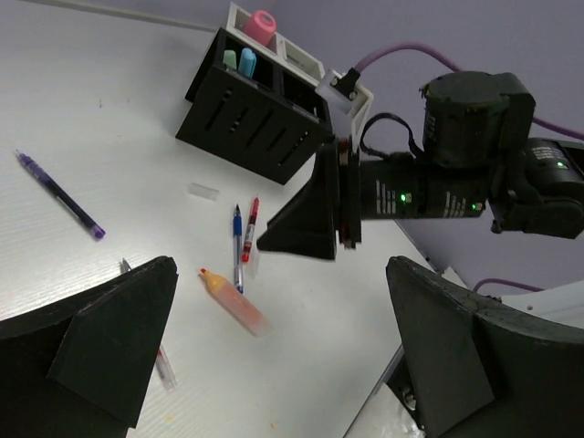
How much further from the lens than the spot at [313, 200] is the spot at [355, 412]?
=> The spot at [355, 412] is farther by 0.125 metres.
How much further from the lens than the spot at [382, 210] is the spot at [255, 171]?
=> The spot at [255, 171] is farther by 0.257 metres.
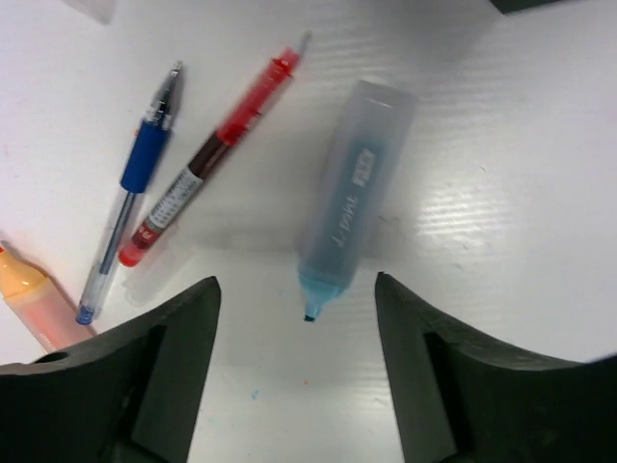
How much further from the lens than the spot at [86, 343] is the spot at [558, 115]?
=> The spot at [558, 115] is farther by 0.047 metres.
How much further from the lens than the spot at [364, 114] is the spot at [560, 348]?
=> The spot at [560, 348] is farther by 0.039 metres.
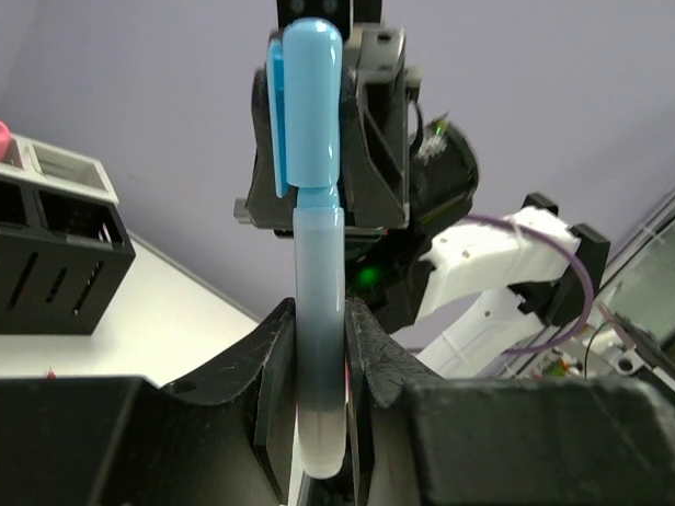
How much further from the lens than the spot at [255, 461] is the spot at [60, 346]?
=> The spot at [60, 346] is farther by 0.410 metres.
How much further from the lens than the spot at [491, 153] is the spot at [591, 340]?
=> The spot at [591, 340] is farther by 0.109 metres.
